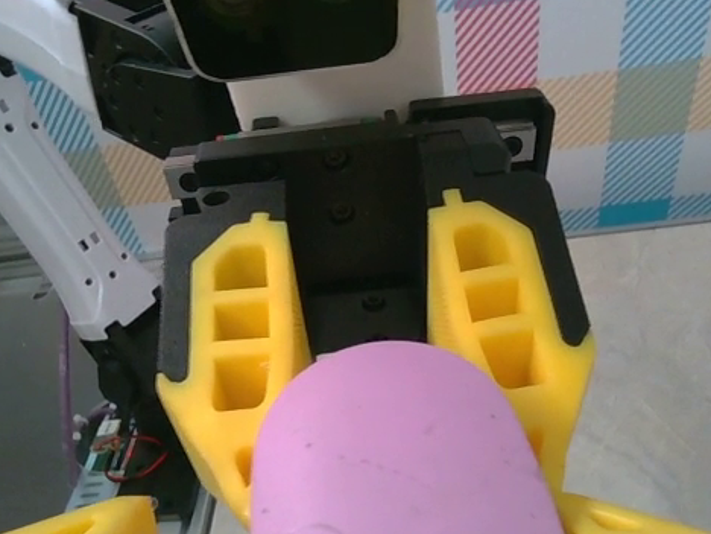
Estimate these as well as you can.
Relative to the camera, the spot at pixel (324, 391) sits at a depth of 3.5 inches.
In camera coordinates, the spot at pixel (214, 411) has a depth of 4.0 inches.
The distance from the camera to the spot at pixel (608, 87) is 27.2 inches.
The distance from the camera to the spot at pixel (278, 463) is 3.1 inches.
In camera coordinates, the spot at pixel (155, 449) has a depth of 20.1 inches.
